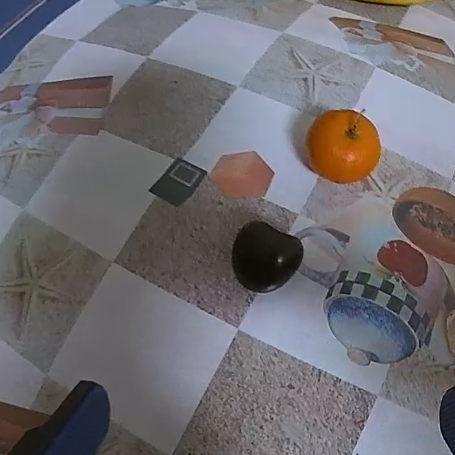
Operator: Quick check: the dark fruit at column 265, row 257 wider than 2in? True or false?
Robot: false
